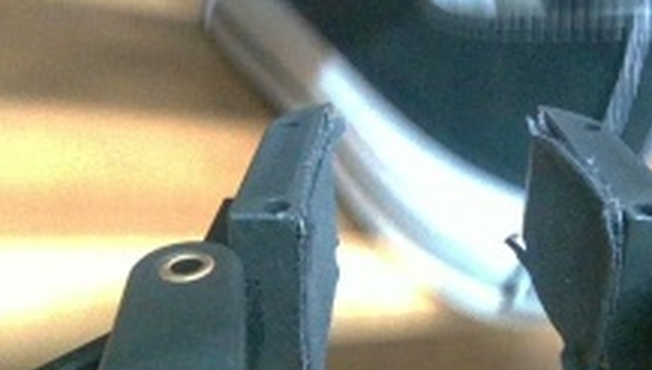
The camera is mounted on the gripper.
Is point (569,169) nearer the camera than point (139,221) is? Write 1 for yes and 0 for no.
1
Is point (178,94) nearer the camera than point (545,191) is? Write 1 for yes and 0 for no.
0
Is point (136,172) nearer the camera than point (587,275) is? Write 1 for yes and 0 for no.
0
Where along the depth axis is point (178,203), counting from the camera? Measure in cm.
around 16.6 centimeters
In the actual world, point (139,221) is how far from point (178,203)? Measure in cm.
around 1.3 centimeters
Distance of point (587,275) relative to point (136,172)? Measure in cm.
around 12.1 centimeters
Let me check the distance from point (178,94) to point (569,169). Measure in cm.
around 14.8 centimeters
